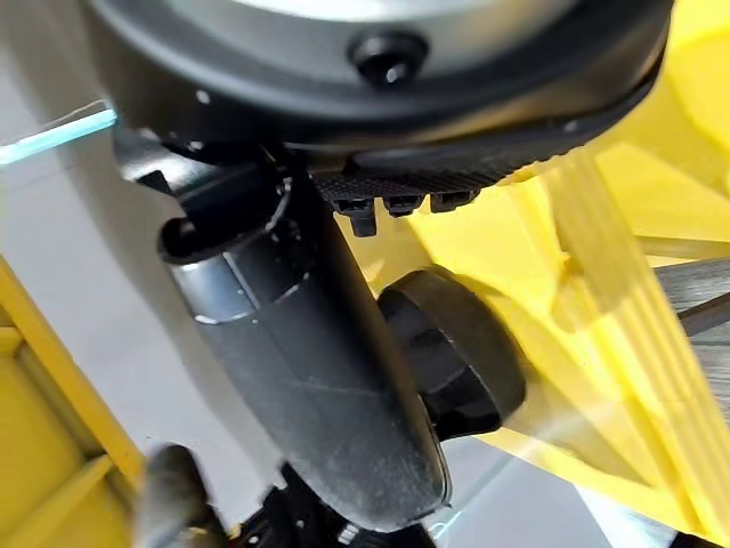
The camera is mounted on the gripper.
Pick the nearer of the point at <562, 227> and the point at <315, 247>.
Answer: The point at <315, 247>
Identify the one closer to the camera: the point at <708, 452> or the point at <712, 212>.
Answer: The point at <708, 452>
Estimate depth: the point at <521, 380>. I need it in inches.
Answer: 10.0in
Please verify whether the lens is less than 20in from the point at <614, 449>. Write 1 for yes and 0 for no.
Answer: 1
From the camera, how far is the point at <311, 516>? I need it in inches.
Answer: 8.5in
